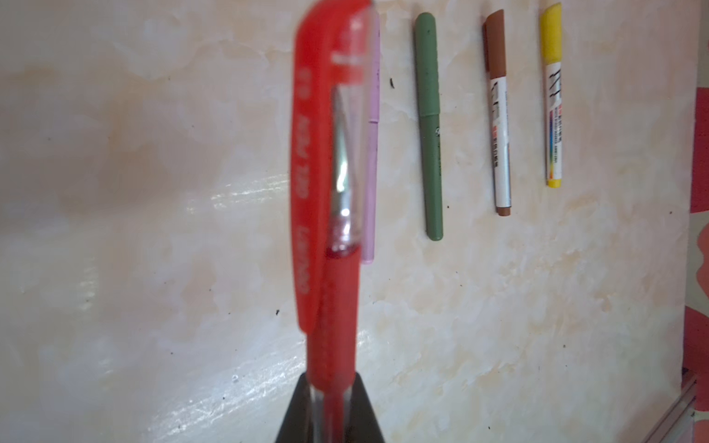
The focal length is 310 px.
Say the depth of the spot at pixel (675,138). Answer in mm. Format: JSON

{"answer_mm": 453}

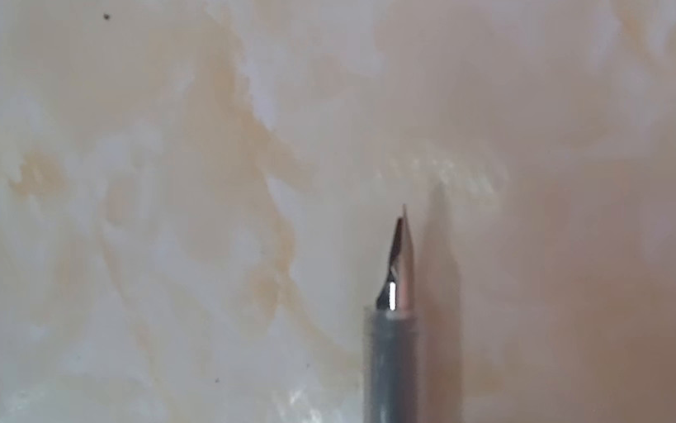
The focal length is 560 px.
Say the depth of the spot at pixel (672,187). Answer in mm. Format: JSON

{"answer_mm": 81}

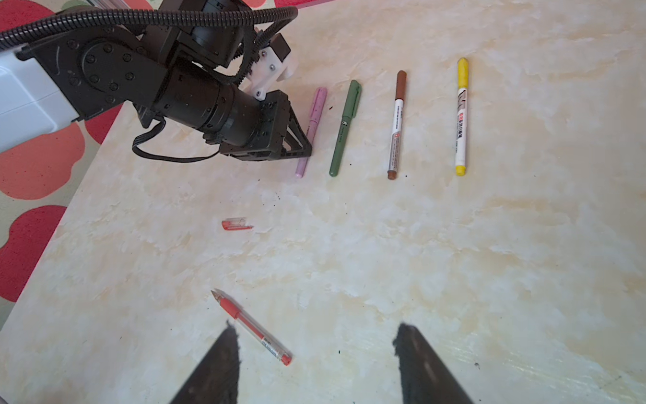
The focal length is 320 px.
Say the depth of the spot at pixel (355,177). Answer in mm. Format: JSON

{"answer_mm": 401}

